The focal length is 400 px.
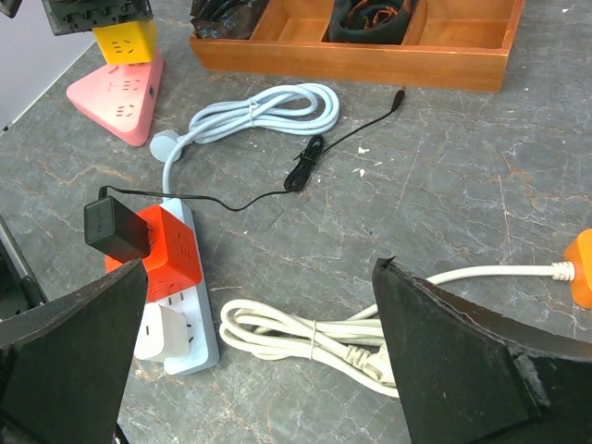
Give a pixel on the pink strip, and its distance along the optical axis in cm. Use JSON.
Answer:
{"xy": [118, 92], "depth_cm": 49.4}

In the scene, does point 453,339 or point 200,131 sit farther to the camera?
point 200,131

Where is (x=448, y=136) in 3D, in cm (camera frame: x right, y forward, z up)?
(14.0, 38.4, 8.0)

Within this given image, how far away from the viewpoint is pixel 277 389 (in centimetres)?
33.2

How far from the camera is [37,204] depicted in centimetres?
50.8

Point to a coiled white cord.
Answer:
(317, 333)

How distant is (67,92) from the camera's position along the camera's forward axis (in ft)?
1.65

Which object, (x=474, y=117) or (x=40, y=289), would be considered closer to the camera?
(x=474, y=117)

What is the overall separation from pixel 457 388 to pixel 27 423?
0.287 feet

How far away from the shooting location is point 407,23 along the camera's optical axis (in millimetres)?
384

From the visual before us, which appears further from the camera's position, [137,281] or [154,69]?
[154,69]

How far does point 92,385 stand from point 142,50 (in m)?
0.47

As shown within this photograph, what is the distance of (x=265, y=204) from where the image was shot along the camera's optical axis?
16.07 inches

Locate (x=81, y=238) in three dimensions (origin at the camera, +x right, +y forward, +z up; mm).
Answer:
(-258, 461, -19)

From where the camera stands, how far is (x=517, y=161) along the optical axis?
0.36 meters

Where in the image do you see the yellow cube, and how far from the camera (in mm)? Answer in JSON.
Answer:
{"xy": [123, 42], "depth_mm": 459}

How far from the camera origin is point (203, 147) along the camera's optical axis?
0.46 metres

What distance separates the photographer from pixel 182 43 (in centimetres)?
55.5

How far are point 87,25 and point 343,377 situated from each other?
1.360ft

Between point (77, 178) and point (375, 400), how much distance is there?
44.6 cm
